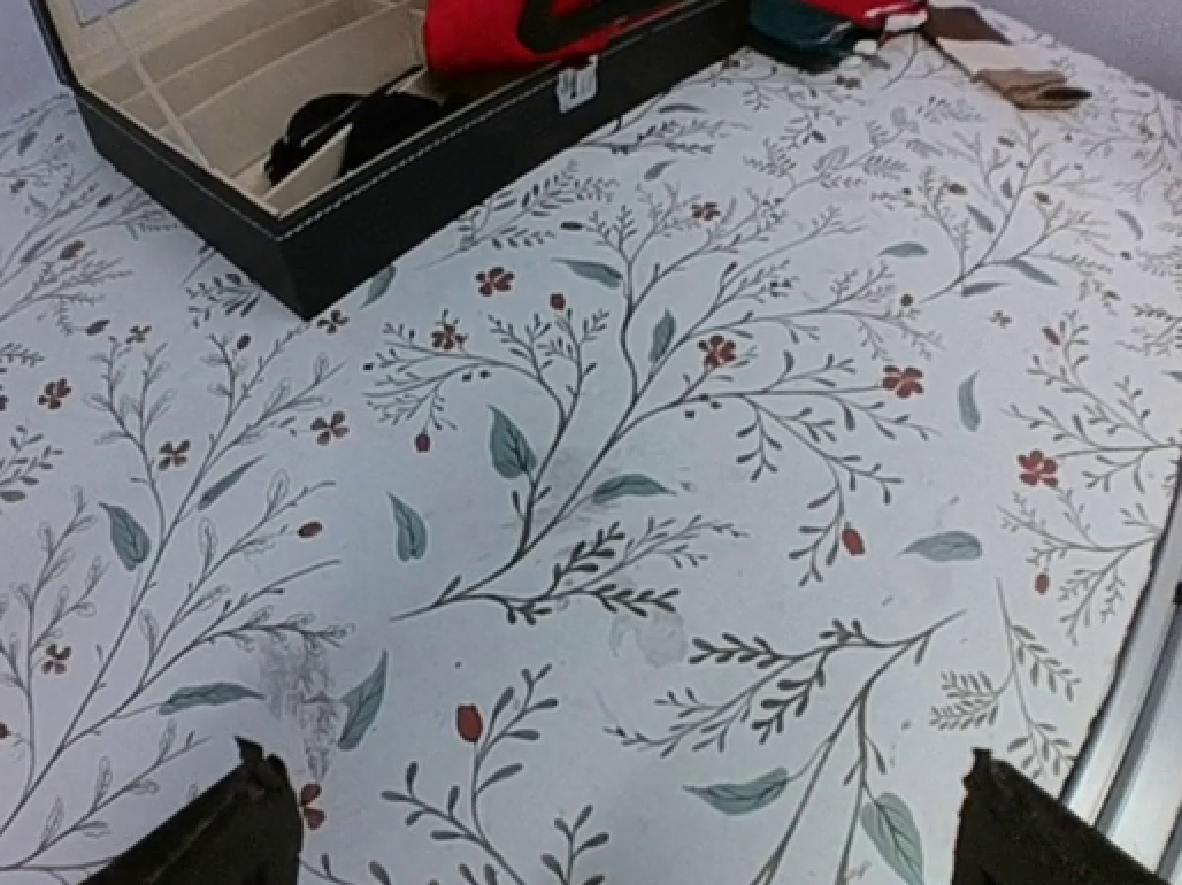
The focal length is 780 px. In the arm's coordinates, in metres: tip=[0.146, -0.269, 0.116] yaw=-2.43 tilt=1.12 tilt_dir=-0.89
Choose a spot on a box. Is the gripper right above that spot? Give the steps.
Box: at (192, 74)
Where the gripper would land: (594, 883)
Gap right in the picture ≈ -0.229 m
Gap up in the picture ≈ 0.349 m
Picture right, in the arm's axes = (cos(yaw), sin(yaw)) = (cos(-2.43), sin(-2.43)) = (-0.757, -0.653)
Picture up, in the arm's axes = (-sin(yaw), cos(yaw)) = (0.653, -0.757)
Move = gap right · picture right + gap up · picture up = -0.229 · (-0.757, -0.653) + 0.349 · (0.653, -0.757) = (0.401, -0.115) m
New position = tip + move = (0.146, -0.269) + (0.401, -0.115) = (0.547, -0.384) m
Distance to move = √(0.401² + (-0.115)²) = 0.417 m
Lined up (within 0.02 m)? 0.417 ≥ 0.02, so no
